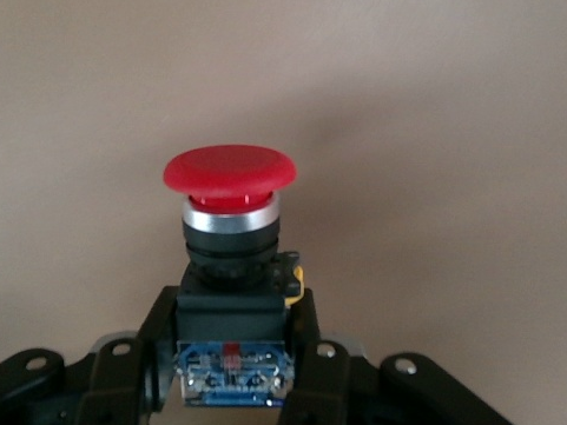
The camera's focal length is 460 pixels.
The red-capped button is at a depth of 12.7 cm.
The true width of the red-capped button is 3.7 cm.
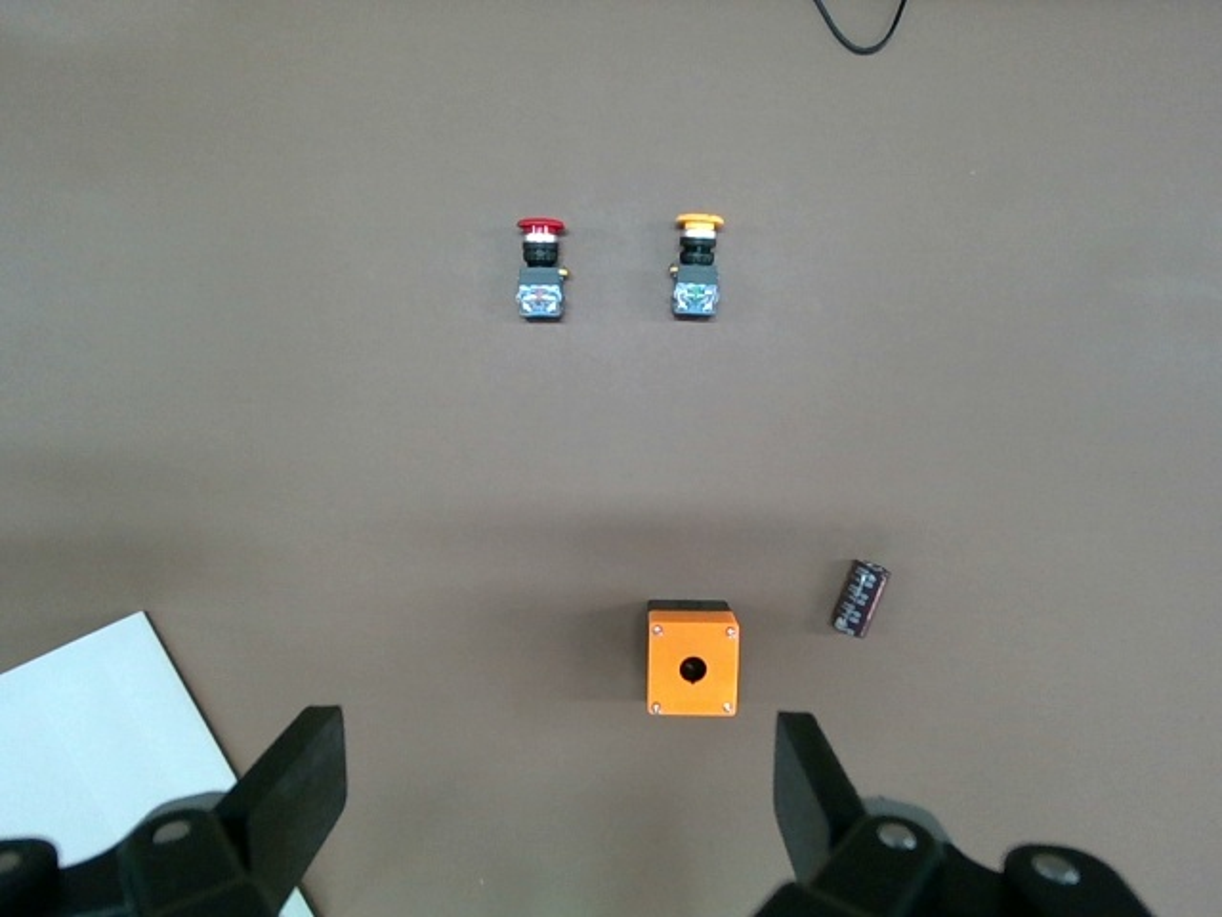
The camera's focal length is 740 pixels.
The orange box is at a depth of 59.6 cm.
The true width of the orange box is 7.1 cm.
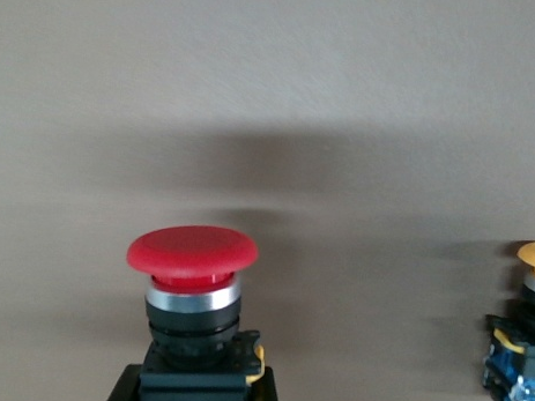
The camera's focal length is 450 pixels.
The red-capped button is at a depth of 12.5 cm.
